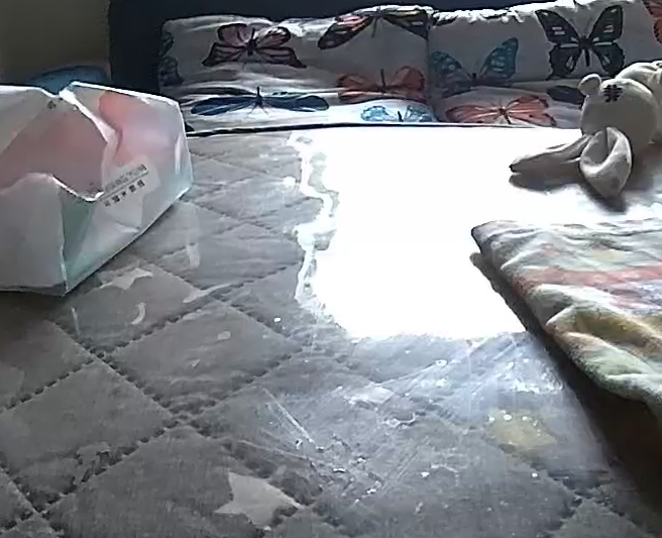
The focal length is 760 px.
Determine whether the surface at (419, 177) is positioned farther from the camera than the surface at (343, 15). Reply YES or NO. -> NO
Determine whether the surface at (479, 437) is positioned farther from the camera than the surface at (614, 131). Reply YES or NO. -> NO
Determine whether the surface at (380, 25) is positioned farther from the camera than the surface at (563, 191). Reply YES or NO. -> YES
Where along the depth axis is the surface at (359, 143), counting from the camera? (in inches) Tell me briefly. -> Seen from the camera, the surface at (359, 143) lies at a depth of 18.9 inches.
